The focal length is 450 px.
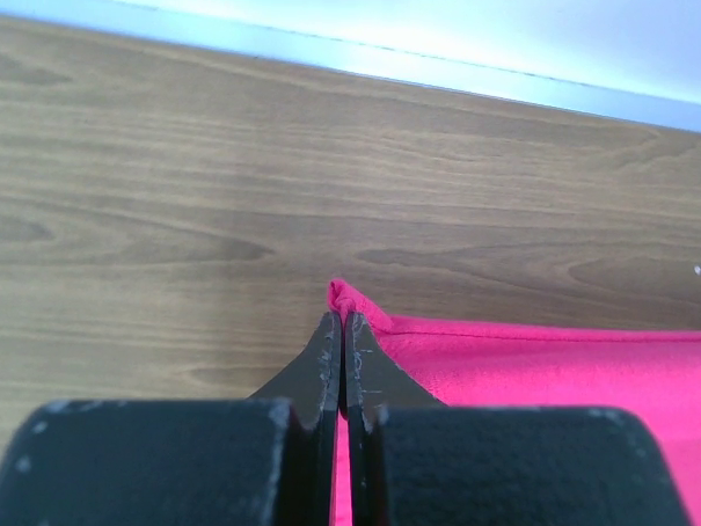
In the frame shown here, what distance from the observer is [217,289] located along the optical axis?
10.15 inches

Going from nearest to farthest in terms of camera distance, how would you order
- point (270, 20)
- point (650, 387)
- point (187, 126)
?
1. point (650, 387)
2. point (187, 126)
3. point (270, 20)

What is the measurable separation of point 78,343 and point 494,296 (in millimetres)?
240

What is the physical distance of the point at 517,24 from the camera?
0.937 feet

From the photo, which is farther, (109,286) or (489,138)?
(489,138)

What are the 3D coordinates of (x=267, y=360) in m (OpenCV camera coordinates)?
(-0.047, 0.055, 0.254)

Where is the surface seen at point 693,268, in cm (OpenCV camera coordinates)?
(22.7, 0.4, 29.7)

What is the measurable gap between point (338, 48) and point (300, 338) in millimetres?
195

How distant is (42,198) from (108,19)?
0.13 metres

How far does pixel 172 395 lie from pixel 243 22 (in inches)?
9.51

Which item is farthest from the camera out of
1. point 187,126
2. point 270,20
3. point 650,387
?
point 270,20

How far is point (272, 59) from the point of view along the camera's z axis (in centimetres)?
28.8

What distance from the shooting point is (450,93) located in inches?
11.68

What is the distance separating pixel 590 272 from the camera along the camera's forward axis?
11.30 inches

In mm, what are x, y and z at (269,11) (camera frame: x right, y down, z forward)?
(-53, -165, 295)

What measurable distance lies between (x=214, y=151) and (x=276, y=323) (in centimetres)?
11.0

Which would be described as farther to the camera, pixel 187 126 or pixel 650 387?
pixel 187 126

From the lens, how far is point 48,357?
241mm

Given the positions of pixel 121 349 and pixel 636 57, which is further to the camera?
pixel 636 57

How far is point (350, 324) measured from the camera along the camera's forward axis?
0.13 meters

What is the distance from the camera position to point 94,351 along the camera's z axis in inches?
9.60

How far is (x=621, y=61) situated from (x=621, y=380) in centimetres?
21.6

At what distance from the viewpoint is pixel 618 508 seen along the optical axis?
0.03 meters
